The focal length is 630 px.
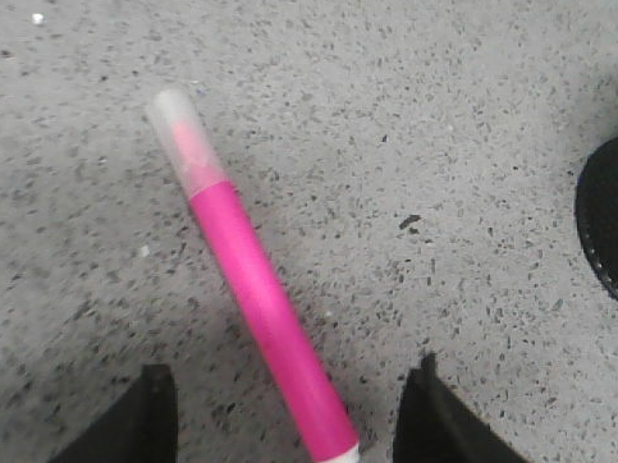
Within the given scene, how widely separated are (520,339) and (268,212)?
0.103m

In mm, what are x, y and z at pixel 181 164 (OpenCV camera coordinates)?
(-41, -22, 202)

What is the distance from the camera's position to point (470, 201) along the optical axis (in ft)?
0.788

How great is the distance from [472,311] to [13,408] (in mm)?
154

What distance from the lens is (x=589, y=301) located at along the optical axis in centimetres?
24.4

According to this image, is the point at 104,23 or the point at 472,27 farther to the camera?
the point at 472,27

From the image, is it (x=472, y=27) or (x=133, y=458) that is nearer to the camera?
(x=133, y=458)

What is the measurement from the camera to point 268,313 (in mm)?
195

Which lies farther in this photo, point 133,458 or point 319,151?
point 319,151

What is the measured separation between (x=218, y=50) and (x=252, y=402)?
12.3 cm

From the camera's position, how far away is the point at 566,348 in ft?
0.777

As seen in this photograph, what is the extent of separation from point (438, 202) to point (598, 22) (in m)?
0.122

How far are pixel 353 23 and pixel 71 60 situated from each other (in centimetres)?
10.5

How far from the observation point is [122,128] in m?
0.209

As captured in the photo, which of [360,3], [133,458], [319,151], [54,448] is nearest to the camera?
[133,458]

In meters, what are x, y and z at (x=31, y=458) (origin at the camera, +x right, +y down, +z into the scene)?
(-0.079, 0.064, 0.179)

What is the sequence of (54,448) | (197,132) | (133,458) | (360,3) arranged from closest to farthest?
(133,458)
(54,448)
(197,132)
(360,3)

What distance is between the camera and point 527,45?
0.268 metres

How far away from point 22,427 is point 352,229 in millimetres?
121

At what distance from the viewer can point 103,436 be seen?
85 millimetres

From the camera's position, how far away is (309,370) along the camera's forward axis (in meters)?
0.193

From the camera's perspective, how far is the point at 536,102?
26.1 centimetres

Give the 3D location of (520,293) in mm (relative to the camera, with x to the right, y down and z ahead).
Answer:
(78, 23, 237)
